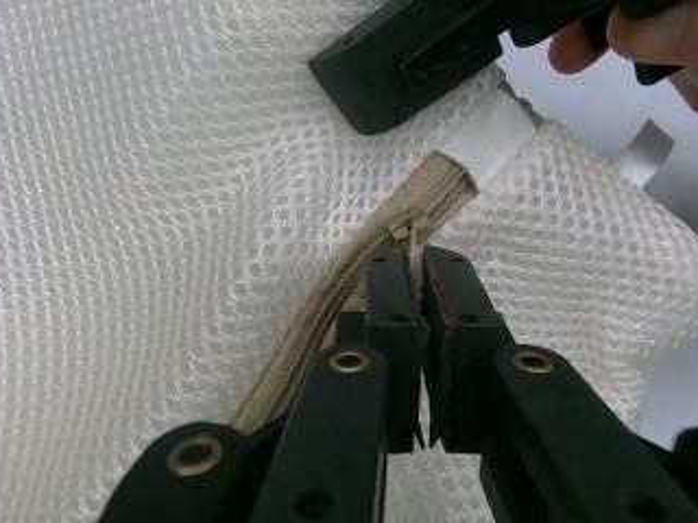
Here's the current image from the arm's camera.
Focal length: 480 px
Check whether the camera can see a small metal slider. yes
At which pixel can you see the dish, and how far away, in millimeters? not in frame
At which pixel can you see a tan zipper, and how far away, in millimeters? (341,299), 122 mm
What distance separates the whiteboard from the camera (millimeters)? not in the image
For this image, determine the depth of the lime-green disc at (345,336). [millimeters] not in frame
